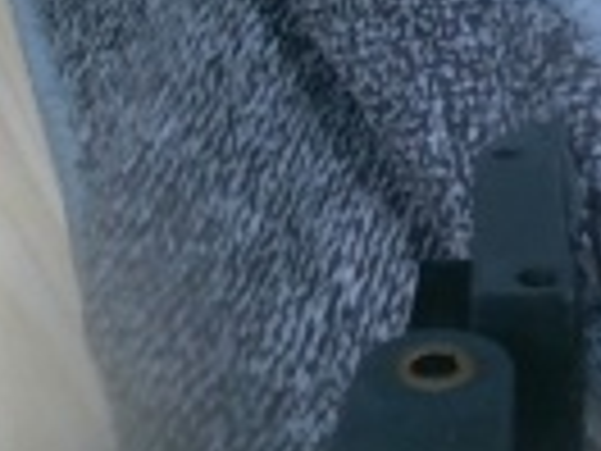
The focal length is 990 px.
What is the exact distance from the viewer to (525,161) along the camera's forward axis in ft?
0.293

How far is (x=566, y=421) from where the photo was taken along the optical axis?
72 mm

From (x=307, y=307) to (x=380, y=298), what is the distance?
1.0cm

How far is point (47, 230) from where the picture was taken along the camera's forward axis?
6.63 inches

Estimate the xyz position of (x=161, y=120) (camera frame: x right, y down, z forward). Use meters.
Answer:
(-0.020, -0.016, 0.159)

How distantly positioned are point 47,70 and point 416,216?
0.093 metres

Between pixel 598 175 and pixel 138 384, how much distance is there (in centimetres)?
6.3

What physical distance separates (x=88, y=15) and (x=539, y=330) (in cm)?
13.3

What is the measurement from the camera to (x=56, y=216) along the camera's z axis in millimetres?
169

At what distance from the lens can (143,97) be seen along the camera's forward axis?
0.166 m

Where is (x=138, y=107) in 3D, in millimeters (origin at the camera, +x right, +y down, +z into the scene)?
(-25, -19, 166)

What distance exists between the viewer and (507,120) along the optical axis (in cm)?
10.2

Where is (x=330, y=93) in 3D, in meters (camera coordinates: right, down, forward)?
(0.005, -0.019, 0.141)

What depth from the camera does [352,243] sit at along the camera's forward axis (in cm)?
11.8

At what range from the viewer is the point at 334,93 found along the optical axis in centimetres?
14.1

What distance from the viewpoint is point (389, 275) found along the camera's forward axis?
111 millimetres
